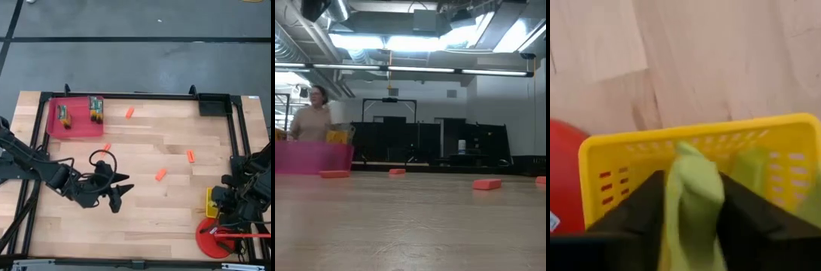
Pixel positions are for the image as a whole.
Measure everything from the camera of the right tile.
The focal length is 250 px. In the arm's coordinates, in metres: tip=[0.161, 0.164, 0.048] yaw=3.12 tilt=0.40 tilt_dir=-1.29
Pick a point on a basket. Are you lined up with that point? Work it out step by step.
Basket: at (595, 167)
Spot straight below the gripper: (689, 180)
Gap right in the picture ~ -0.042 m
Gap up in the picture ~ 0.005 m
Picture right, in the arm's axes = (cos(yaw), sin(yaw)) = (cos(3.12), sin(3.12)) = (-1.000, 0.022)
Picture up, in the arm's axes = (-sin(yaw), cos(yaw)) = (-0.022, -1.000)
Move = gap right * picture right + gap up * picture up = -0.042 * (-1.000, 0.022) + 0.005 * (-0.022, -1.000) = (0.042, -0.006) m
Goal = tip + move = (0.161, 0.164) + (0.042, -0.006) = (0.203, 0.158) m
Distance to move = sqrt(0.042**2 + (-0.006)**2) = 0.042 m
Lined up (within 0.02 m)? 0.042 >= 0.02, so no
